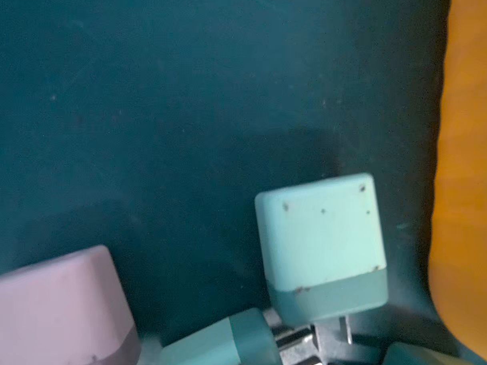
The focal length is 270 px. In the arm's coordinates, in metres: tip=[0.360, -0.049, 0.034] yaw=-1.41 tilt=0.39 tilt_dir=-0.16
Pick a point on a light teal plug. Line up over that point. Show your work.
Light teal plug: pixel (316, 219)
Going straight down, the gripper lands at: (239, 362)
Offset right in the image ≈ 0.026 m
Offset up in the image ≈ 0.047 m
Image right, in the arm's axes = (cos(yaw), sin(yaw)) = (cos(-1.41), sin(-1.41)) = (0.160, -0.987)
Image up, in the arm's axes = (-sin(yaw), cos(yaw)) = (0.987, 0.160)
Move = offset right · image right + offset up · image up = 0.026 · (0.160, -0.987) + 0.047 · (0.987, 0.160) = (0.051, -0.018) m
New position = tip + move = (0.360, -0.049) + (0.051, -0.018) = (0.411, -0.067) m
Distance to move = √(0.051² + (-0.018)²) = 0.054 m
Lined up before the move (within 0.02 m)? 0.054 ≥ 0.02, so no
